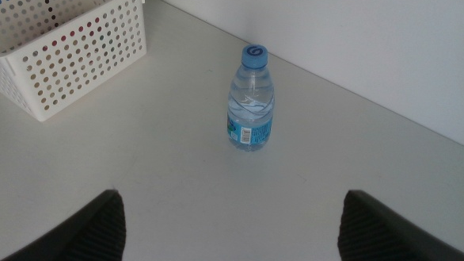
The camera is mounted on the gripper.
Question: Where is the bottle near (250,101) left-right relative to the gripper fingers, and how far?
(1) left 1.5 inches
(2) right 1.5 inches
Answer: 2

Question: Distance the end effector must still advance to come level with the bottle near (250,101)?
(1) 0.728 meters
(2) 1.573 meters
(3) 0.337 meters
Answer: 3

